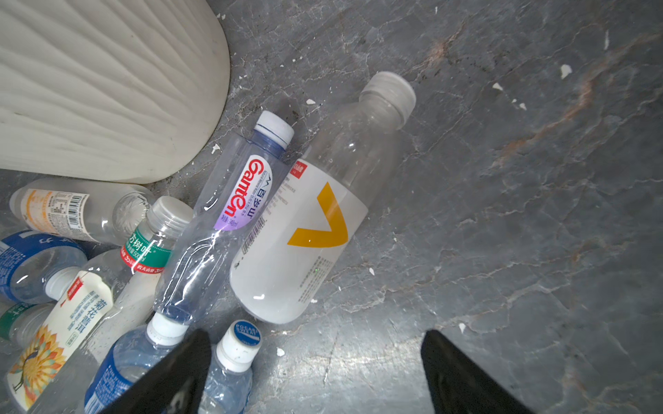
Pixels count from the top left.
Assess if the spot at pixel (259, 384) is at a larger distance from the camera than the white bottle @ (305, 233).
Yes
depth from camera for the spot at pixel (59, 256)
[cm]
Roughly 24.1 cm from the viewpoint.
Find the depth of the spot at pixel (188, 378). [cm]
Roughly 7.0 cm from the viewpoint.
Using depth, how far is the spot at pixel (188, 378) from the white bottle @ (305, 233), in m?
Roughly 0.093 m in a straight line.
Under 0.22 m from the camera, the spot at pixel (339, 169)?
Yes
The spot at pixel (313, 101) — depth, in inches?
Roughly 9.0 in from the viewpoint.
